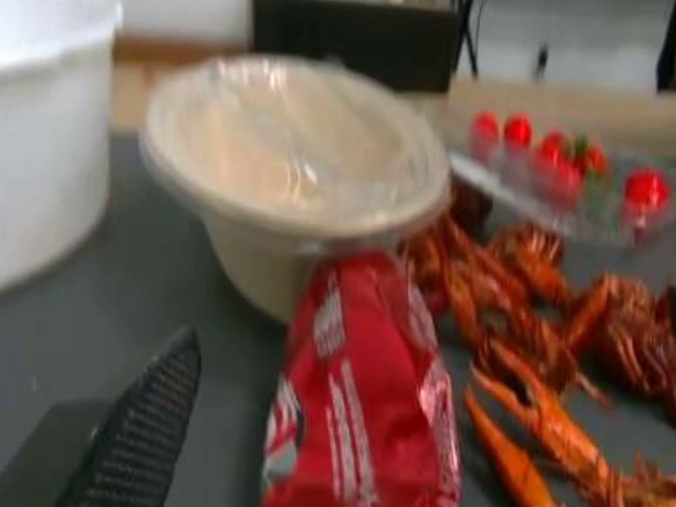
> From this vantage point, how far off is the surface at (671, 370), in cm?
24.9
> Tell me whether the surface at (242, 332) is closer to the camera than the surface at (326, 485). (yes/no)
No.
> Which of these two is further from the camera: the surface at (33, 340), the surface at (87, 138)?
surface at (87, 138)
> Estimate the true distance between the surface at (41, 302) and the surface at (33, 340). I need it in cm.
2.6
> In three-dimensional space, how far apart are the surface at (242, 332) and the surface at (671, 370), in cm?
20.5
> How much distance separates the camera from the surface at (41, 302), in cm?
29.3
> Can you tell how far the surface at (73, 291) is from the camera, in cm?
30.2
